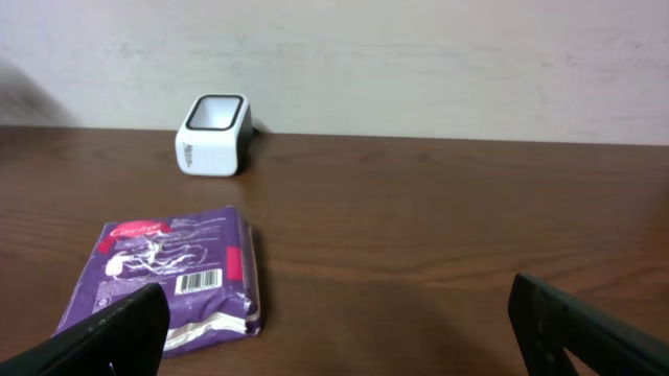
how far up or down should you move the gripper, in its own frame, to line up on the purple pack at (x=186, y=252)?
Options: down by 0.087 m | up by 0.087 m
down by 0.087 m
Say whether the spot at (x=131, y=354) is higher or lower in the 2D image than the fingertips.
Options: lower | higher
lower
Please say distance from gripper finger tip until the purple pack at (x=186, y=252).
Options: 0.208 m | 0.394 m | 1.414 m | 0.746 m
0.208 m
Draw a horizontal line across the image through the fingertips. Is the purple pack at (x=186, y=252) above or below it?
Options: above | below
above
